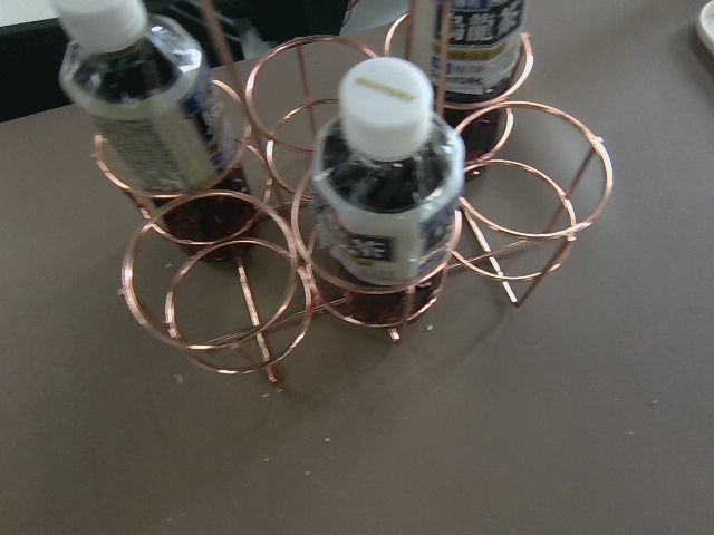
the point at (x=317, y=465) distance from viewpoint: 13.8 in
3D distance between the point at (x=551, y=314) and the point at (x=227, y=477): 10.2 in
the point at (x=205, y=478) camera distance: 13.7 in
